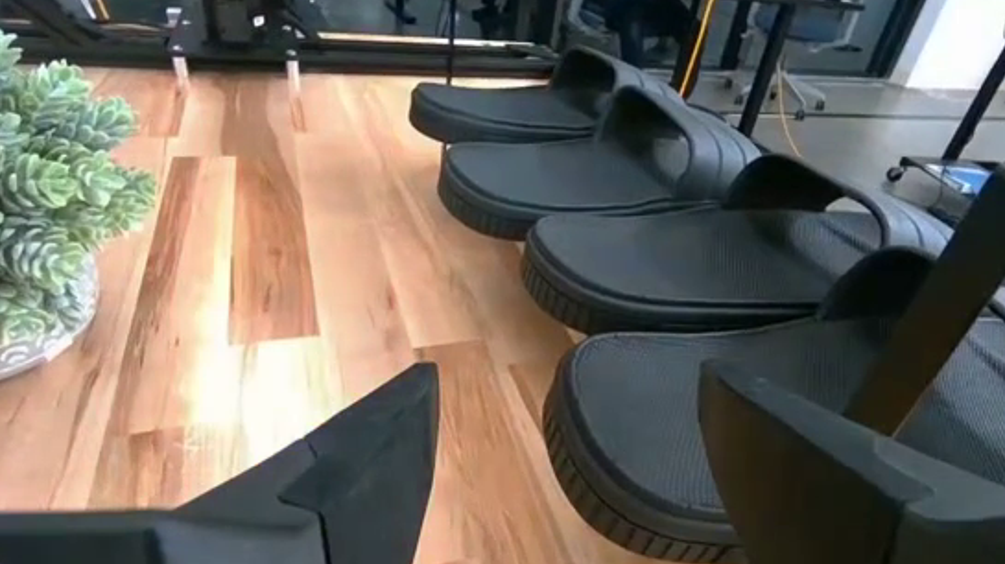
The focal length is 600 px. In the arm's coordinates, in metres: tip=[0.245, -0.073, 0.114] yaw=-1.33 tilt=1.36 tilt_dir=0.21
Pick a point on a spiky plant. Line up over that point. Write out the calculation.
Spiky plant: pixel (26, 192)
Spot straight below the gripper: below the picture
Gap right in the picture: about -0.180 m
Gap up in the picture: about 0.109 m
Picture right, in the arm's axes = (cos(yaw), sin(yaw)) = (cos(-1.33), sin(-1.33)) = (0.238, -0.971)
Picture up, in the arm's axes = (-sin(yaw), cos(yaw)) = (0.971, 0.238)
Move = gap right * picture right + gap up * picture up = -0.180 * (0.238, -0.971) + 0.109 * (0.971, 0.238) = (0.063, 0.201) m
New position = tip + move = (0.245, -0.073) + (0.063, 0.201) = (0.308, 0.128) m
Distance to move = sqrt(0.063^2 + 0.201^2) = 0.211 m
Already lined up (within 0.02 m)? 0.211 >= 0.02, so no
